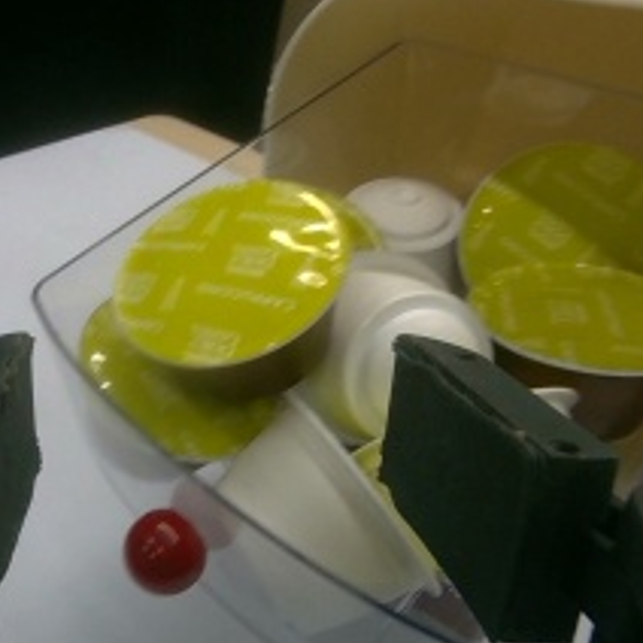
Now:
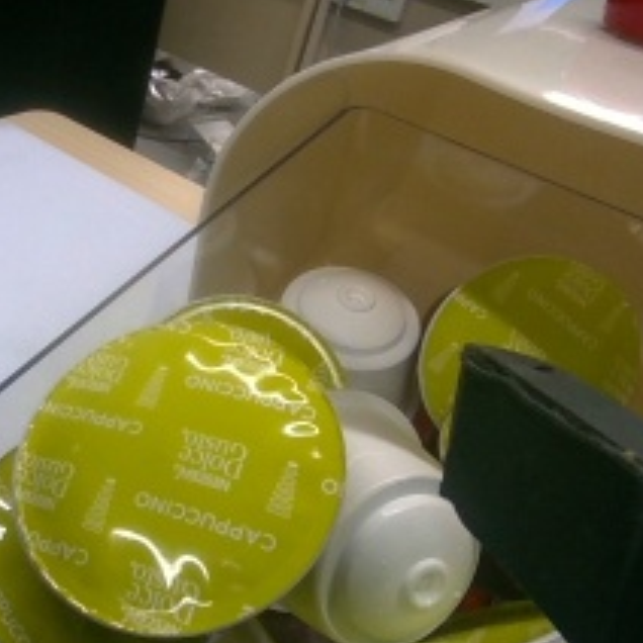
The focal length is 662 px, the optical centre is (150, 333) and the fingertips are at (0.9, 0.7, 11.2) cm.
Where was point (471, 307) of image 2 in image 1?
[503, 191]
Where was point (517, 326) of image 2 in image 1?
[546, 205]
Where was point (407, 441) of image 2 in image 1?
[429, 280]
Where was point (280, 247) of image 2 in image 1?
[342, 165]
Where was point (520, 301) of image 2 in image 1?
[547, 183]
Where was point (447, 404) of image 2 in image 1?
[483, 275]
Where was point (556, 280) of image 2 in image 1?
[581, 162]
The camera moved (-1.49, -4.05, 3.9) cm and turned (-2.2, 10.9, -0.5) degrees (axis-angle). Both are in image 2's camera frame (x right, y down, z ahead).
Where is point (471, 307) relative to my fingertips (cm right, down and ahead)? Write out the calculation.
In image 1: (503, 191)
Lens distortion: small
Corrected for the turn = (503, 191) rotated by (2.2, -10.9, 0.5) degrees = (358, 179)
Shift in y = 179 - 307 = -128 px
Pixels from centre = 179 - 333 = -154 px
Depth = (focal length · move down - pixels from centre · move ahead) / shift = (662 · (-4.05) - (-154) · 3.9) / (-128) = (-2681.1 - (-600.6)) / (-128) = -2080.5 / (-128) = 16.3 cm
Right of the camera = (x - centre x) · depth / focal length = (471 - 150) · 16.3 / 662 = 7.9 cm
Down from the camera = (y - centre y) · depth / focal length = (307 - 333) · 16.3 / 662 = -0.6 cm
From the fingertips = (right, down, depth) - fingertips = (7.9, -0.6, 16.3) - (0.9, 0.7, 11.2) = (7.0, -1.3, 5.1) cm
Is that point where the fingertips would close? no
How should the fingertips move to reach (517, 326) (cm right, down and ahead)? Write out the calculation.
In image 1: (546, 205)
Lens distortion: small
Corrected for the turn = (546, 205) rotated by (2.2, -10.9, 0.5) degrees = (394, 193)
Shift in y = 193 - 326 = -133 px
Pixels from centre = 193 - 333 = -140 px
Depth = (focal length · move down - pixels from centre · move ahead) / shift = (662 · (-4.05) - (-140) · 3.9) / (-133) = (-2681.1 - (-546)) / (-133) = -2135.1 / (-133) = 16.1 cm
Right of the camera = (x - centre x) · depth / focal length = (517 - 150) · 16.1 / 662 = 8.9 cm
Down from the camera = (y - centre y) · depth / focal length = (326 - 333) · 16.1 / 662 = -0.2 cm
From the fingertips = (right, down, depth) - fingertips = (8.9, -0.2, 16.1) - (0.9, 0.7, 11.2) = (8.0, -0.9, 4.9) cm
Is that point where the fingertips would close? no
